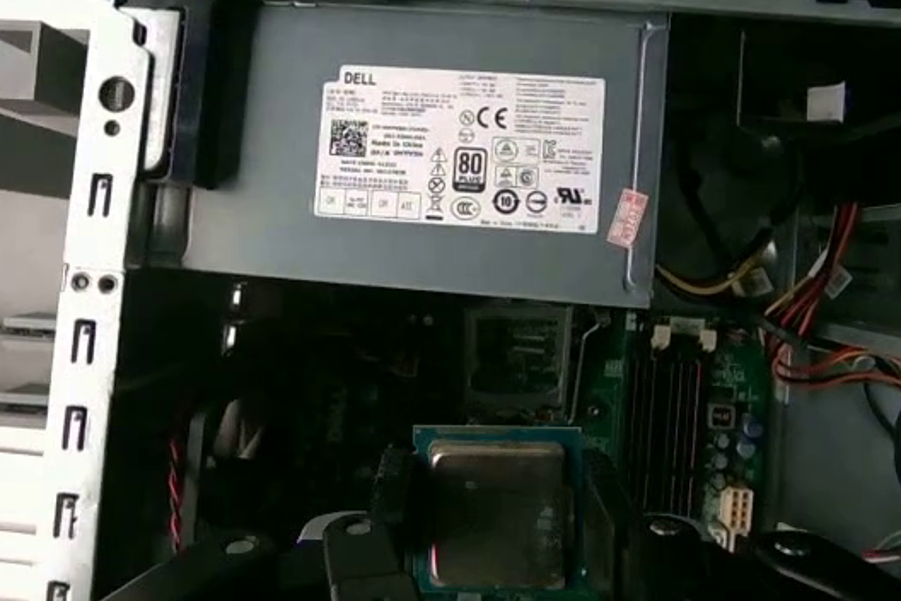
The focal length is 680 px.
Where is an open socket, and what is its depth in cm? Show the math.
Pixel: (517, 354)
Opposite edges: (465, 363), (567, 363)
Span in pixels = 567 - 465 = 102 px
Real span ≈ 4.8 cm
Distance = focal length × real span / span in pixels = 680 × 4.8 / 102 = 32.0 cm
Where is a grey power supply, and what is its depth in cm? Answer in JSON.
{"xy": [418, 139], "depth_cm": 18.6}
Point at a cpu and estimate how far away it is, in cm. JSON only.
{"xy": [495, 506], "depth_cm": 14.5}
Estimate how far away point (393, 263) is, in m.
0.184
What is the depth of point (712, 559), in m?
0.104
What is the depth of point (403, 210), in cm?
18.5
